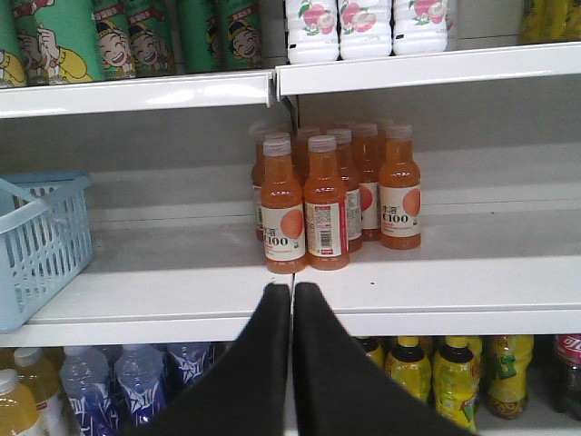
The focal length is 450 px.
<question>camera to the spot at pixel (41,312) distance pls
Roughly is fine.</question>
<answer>Roughly 24 in.</answer>
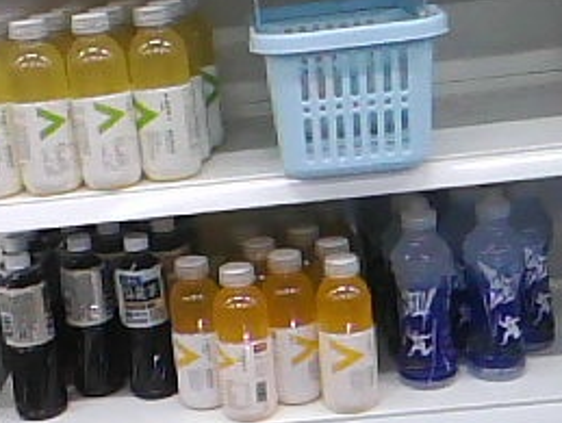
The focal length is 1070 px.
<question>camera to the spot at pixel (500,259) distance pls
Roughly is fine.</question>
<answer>Roughly 50 in.</answer>
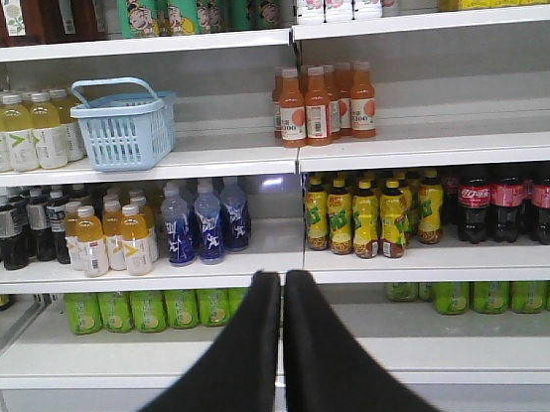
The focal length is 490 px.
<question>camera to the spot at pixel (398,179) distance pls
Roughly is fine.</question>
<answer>Roughly 49 in.</answer>
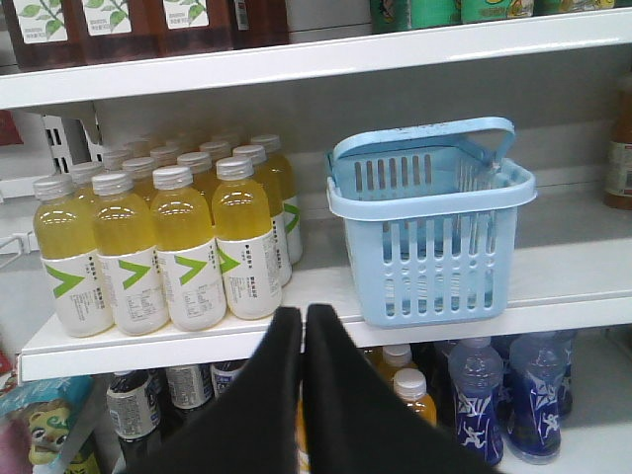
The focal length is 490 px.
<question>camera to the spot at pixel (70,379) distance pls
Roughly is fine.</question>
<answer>Roughly 33 in.</answer>
